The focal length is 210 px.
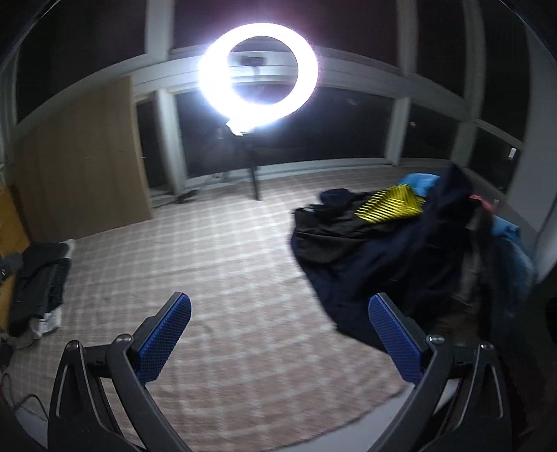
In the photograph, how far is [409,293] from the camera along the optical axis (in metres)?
0.287

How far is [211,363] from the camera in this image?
0.268 meters

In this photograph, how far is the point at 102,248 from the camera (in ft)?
1.440

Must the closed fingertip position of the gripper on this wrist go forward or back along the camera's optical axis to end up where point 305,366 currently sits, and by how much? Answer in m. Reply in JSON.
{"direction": "forward", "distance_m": 0.140}

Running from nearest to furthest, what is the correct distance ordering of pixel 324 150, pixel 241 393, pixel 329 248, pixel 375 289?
pixel 241 393, pixel 375 289, pixel 329 248, pixel 324 150

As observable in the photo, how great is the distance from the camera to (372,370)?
0.254 metres

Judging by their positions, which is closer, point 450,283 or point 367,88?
point 450,283

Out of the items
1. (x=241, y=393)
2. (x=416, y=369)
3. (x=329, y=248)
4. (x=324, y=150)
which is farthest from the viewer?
(x=324, y=150)

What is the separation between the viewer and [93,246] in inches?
17.41

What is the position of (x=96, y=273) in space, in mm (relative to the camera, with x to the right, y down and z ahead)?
(-439, 98, 375)

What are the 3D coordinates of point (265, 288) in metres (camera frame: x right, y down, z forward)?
(-0.022, 0.102, 0.380)

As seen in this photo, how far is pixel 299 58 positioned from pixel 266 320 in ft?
1.830

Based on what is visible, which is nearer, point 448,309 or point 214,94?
point 448,309

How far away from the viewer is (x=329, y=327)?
0.319 metres

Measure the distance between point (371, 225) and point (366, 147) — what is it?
0.617 metres

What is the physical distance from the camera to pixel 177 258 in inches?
16.86

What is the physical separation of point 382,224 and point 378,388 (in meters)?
0.280

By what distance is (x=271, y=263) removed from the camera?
427 mm

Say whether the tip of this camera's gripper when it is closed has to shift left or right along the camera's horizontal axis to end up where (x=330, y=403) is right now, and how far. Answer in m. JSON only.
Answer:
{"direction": "right", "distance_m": 0.073}

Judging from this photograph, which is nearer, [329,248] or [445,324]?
[445,324]

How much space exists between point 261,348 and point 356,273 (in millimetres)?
200

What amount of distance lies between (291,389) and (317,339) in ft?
0.303

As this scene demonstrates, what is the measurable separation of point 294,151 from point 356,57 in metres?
0.446

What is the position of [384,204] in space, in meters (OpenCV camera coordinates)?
(0.203, -0.053, 0.372)

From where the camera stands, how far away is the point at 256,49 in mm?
411

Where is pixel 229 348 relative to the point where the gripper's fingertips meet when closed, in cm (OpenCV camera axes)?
(-7.6, 14.2, 16.0)

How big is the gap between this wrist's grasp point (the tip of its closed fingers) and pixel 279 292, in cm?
25.4
